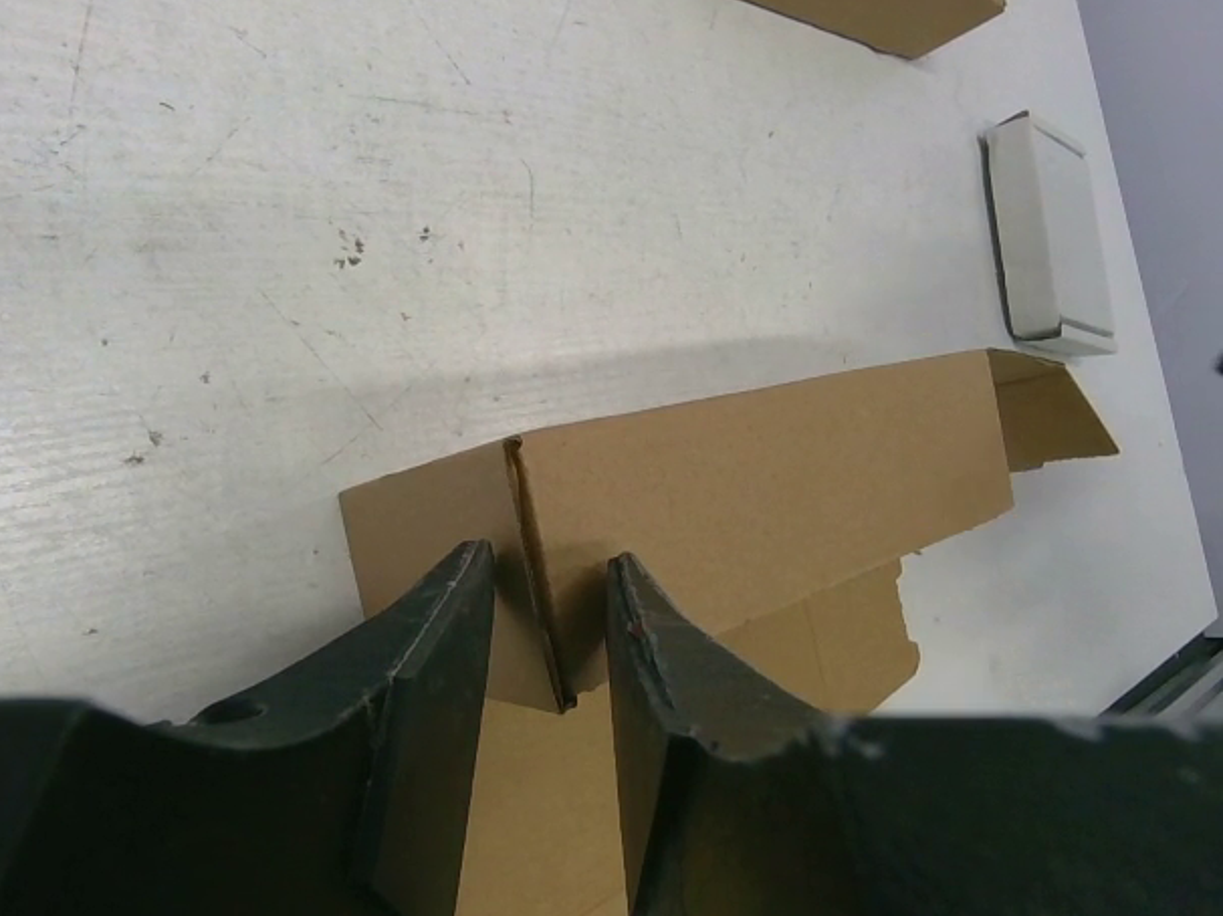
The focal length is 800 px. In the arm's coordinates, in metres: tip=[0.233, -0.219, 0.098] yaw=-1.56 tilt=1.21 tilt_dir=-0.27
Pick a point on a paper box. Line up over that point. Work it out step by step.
Paper box: pixel (907, 21)
Spot straight below the gripper: (546, 566)
Gap right in the image ≈ 0.245 m
Gap up in the image ≈ 0.298 m
Image right, in the arm's axes = (cos(yaw), sin(yaw)) = (cos(-1.56), sin(-1.56)) = (0.011, -1.000)
Image up, in the arm's axes = (-sin(yaw), cos(yaw)) = (1.000, 0.011)
Move = gap right * image right + gap up * image up = 0.245 * (0.011, -1.000) + 0.298 * (1.000, 0.011) = (0.301, -0.242) m
Target = tip + move = (0.233, -0.219) + (0.301, -0.242) = (0.534, -0.461) m
Distance to move = sqrt(0.301^2 + (-0.242)^2) = 0.386 m
Lined up to begin with (within 0.02 m)? 0.386 >= 0.02, so no
